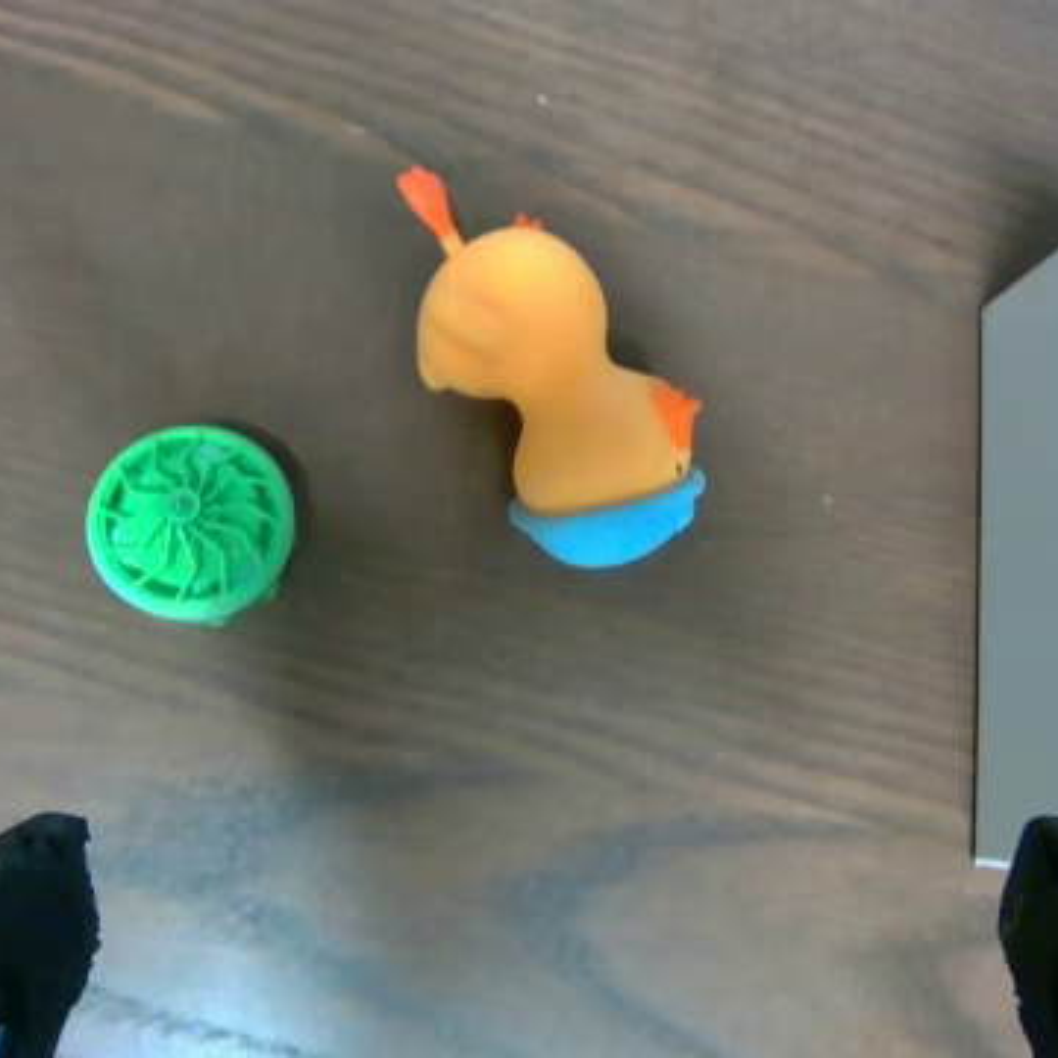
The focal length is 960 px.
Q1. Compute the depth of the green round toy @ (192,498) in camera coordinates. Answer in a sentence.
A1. From the look of it, the green round toy @ (192,498) is 244mm from the camera.

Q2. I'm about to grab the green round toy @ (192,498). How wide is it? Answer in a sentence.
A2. The estimated width of the green round toy @ (192,498) is 51mm.

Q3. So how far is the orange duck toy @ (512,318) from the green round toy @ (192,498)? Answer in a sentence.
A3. As the crow flies, the orange duck toy @ (512,318) to the green round toy @ (192,498) is 95mm.

